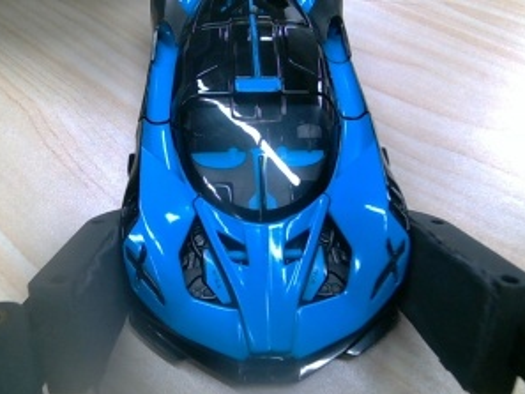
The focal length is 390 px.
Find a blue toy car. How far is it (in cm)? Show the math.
Pixel: (266, 212)
Edges: (126, 190), (398, 190)
Size in pixels = 398 - 126 = 272 px
Actual size ~ 5.9 cm
Distance from the camera = focal length * actual size / size in pixels = 390 * 5.9 / 272 = 8.5 cm
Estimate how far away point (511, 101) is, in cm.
13.9
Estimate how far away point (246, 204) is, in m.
0.079
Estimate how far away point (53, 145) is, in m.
0.129
